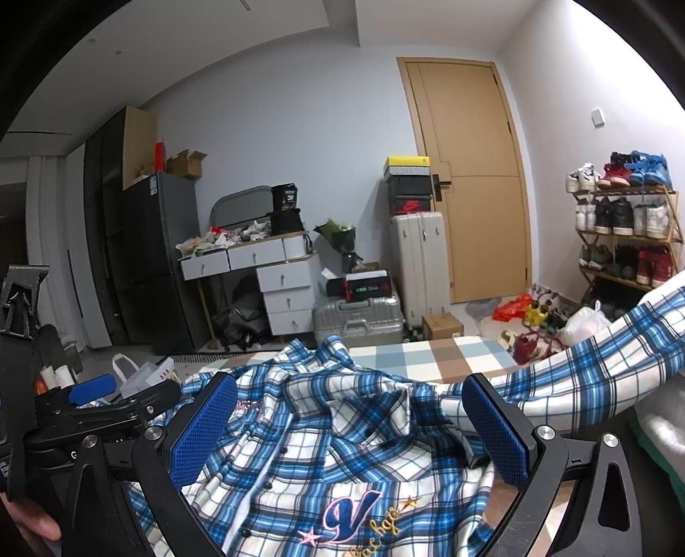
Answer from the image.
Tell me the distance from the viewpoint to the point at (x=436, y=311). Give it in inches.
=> 57.8 in
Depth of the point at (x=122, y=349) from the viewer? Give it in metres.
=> 1.849 m
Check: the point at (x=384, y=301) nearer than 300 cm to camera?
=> yes
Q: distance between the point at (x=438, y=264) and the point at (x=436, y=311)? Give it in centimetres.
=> 26.8 cm
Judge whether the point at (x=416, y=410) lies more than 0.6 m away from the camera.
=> no
